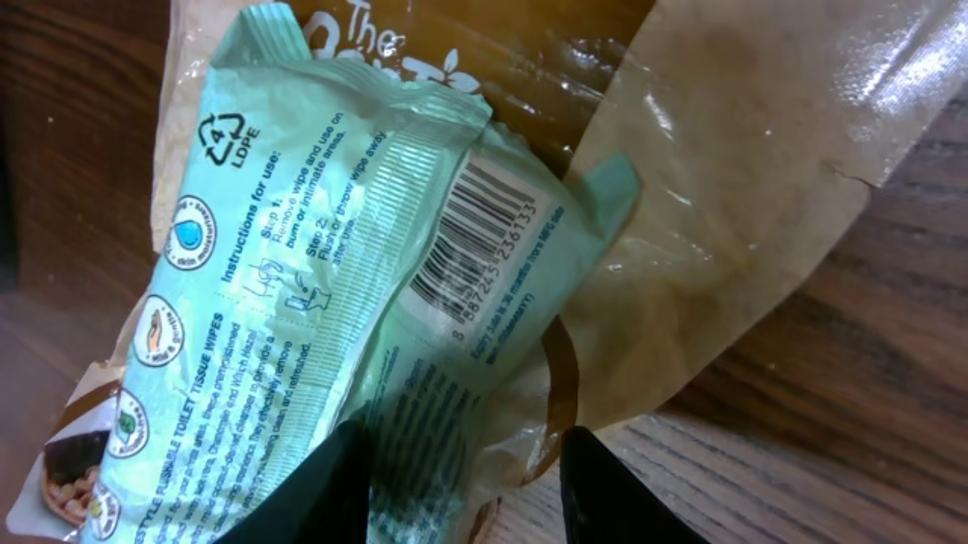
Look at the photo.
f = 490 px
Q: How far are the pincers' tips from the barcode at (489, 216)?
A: About 1.9 inches.
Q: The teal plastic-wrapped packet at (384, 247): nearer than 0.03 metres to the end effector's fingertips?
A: No.
